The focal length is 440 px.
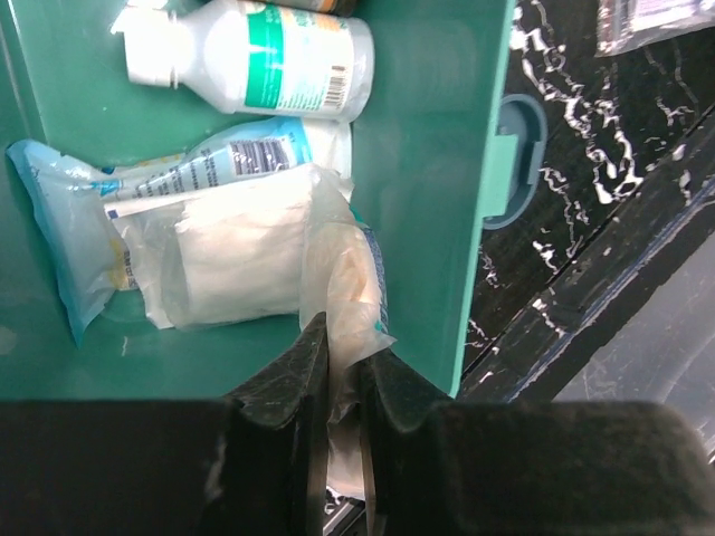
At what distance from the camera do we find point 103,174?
195 mm

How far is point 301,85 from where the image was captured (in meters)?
0.18

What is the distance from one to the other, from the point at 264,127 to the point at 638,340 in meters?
0.44

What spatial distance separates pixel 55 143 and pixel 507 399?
1.292 feet

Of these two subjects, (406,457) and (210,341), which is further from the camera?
(210,341)

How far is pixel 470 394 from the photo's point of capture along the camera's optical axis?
0.39m

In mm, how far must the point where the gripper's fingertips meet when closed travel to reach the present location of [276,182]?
78

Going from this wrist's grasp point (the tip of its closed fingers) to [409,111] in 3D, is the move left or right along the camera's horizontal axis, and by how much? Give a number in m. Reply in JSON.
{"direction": "right", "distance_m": 0.026}

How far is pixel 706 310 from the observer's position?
47.3cm

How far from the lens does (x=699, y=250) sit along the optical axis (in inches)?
16.52

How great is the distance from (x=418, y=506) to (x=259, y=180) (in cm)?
16.8

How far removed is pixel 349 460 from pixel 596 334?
0.38m

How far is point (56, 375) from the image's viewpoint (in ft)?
0.57

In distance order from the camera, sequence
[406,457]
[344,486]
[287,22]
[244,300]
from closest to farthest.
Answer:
1. [406,457]
2. [344,486]
3. [287,22]
4. [244,300]

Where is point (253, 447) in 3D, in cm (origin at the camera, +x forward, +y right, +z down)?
(4.4, -1.0, 1.8)

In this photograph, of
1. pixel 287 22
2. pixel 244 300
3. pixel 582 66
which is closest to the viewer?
pixel 287 22

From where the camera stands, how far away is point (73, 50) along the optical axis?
185mm

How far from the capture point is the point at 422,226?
18.1 centimetres

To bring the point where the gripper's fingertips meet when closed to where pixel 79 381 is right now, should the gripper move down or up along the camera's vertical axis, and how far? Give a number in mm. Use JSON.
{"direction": "down", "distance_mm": 29}

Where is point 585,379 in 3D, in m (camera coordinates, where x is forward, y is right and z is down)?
(0.442, 0.241, 0.110)

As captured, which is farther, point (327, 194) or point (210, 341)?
point (210, 341)

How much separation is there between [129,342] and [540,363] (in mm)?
343

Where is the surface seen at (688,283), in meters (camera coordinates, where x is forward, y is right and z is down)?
(0.437, 0.343, 0.012)

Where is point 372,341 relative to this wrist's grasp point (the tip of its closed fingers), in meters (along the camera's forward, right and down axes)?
(-0.036, 0.008, -0.001)

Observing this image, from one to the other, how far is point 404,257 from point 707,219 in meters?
0.37

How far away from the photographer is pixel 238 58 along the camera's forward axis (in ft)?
0.56

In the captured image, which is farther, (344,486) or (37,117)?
(37,117)
